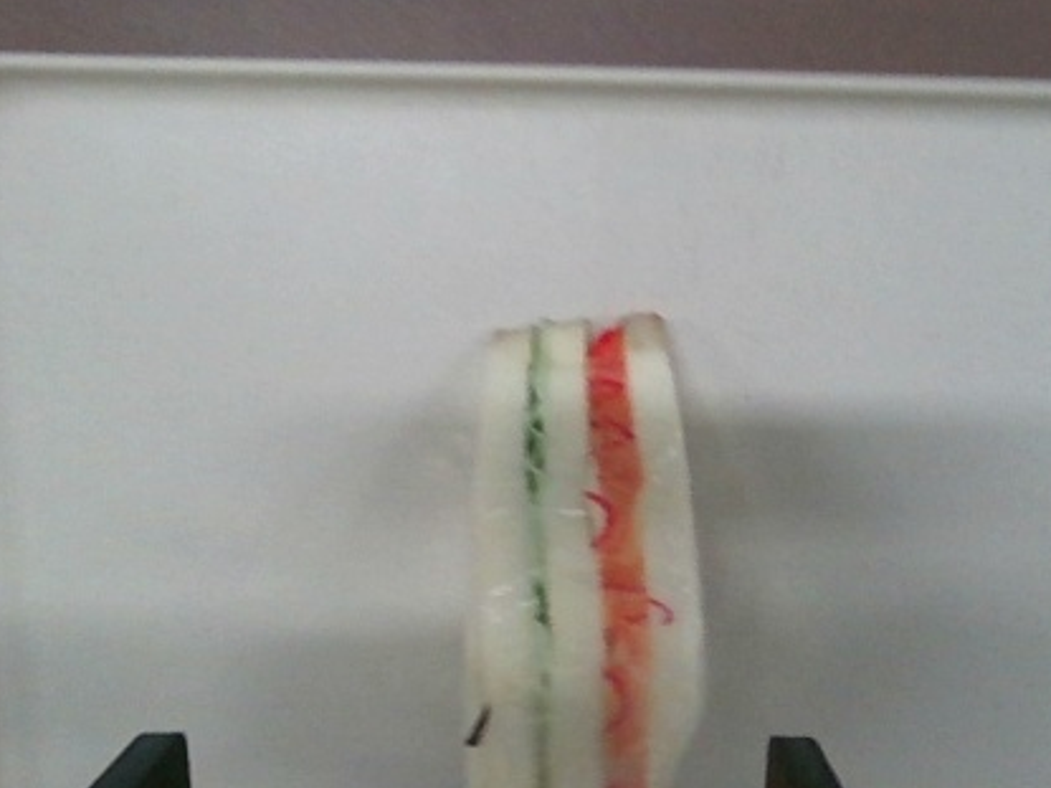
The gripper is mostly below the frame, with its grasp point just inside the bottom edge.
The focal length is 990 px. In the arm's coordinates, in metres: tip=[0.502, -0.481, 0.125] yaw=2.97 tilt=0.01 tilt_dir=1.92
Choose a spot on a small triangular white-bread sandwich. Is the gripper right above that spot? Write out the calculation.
Small triangular white-bread sandwich: pixel (578, 665)
Where the gripper would land: (502, 625)
Error right in the image ≈ 0.018 m
Error up in the image ≈ -0.008 m
Image right, in the arm's axes = (cos(yaw), sin(yaw)) = (cos(2.97), sin(2.97)) = (-0.985, 0.171)
Image up, in the arm's axes = (-sin(yaw), cos(yaw)) = (-0.171, -0.985)
Move = error right × image right + error up × image up = 0.018 × (-0.985, 0.171) + (-0.008) × (-0.171, -0.985) = (-0.016, 0.011) m
New position = tip + move = (0.502, -0.481) + (-0.016, 0.011) = (0.486, -0.470) m
Length of the move = √((-0.016)² + 0.011²) = 0.019 m
Lined up (within 0.02 m)? 0.019 < 0.02, so yes
